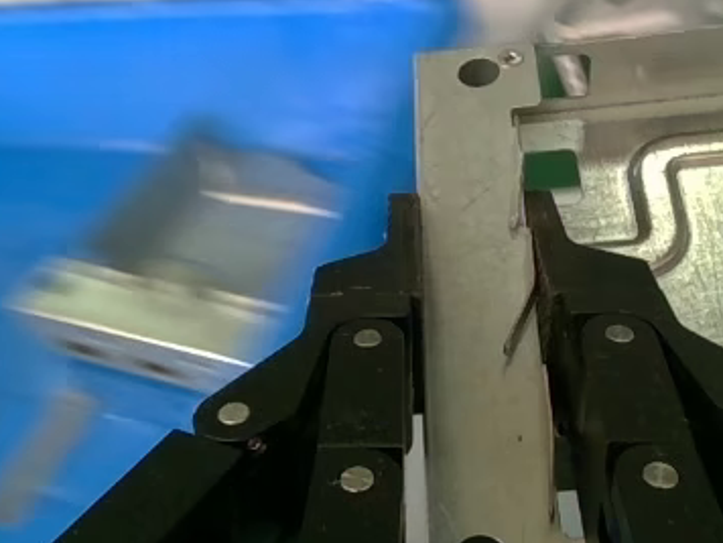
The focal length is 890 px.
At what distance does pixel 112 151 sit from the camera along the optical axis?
1.357 ft

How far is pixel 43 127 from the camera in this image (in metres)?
0.426

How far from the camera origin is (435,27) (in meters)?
0.291

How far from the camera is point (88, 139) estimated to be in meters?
0.419

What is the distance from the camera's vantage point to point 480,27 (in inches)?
14.89

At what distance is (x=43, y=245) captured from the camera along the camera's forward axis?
383 millimetres

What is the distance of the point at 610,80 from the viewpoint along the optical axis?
0.656 ft

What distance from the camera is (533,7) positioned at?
1.204 ft
